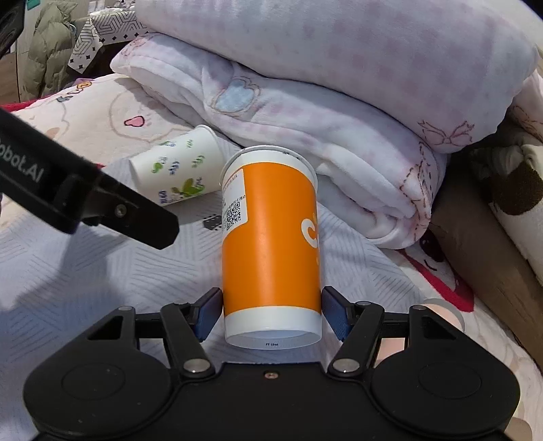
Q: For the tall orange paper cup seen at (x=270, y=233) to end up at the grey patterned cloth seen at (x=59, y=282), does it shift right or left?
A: left
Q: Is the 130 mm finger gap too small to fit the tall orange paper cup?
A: no
